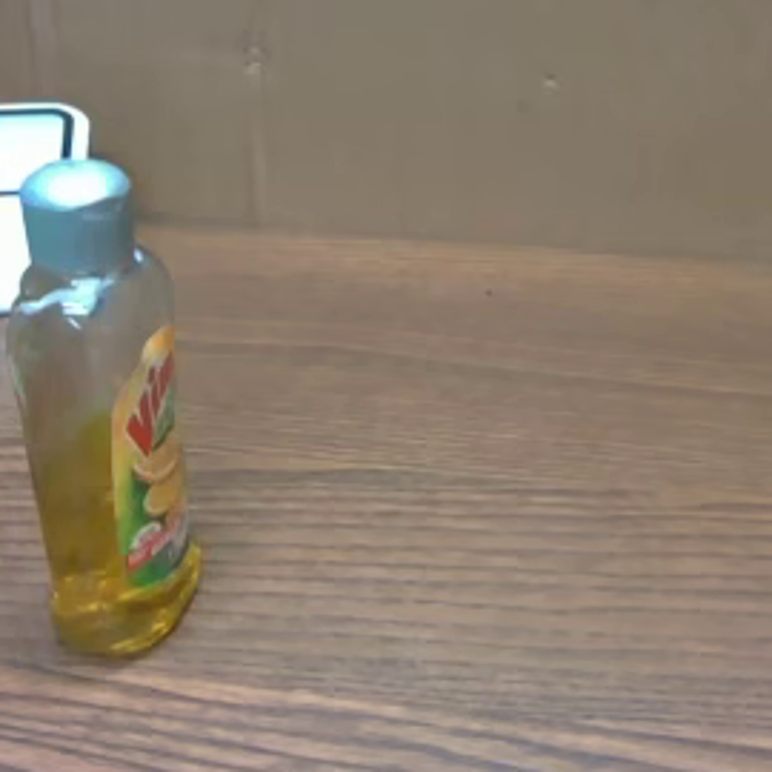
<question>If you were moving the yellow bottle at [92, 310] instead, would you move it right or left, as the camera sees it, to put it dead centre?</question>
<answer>right</answer>
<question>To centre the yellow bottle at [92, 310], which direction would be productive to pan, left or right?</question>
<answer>left</answer>
